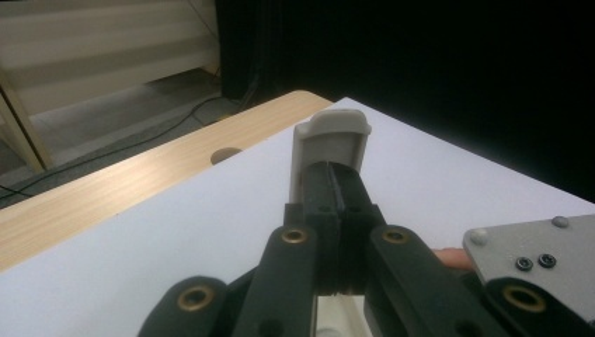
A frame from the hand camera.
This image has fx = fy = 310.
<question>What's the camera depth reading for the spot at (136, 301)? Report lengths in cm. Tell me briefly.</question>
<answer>It's 23.5 cm away.</answer>
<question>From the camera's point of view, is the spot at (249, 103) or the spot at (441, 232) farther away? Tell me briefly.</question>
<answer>That would be the spot at (249, 103).</answer>
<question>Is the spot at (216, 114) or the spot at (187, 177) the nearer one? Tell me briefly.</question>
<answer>That would be the spot at (187, 177).</answer>
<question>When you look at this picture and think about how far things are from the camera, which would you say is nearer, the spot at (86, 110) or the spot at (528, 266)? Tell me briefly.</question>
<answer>That would be the spot at (528, 266).</answer>
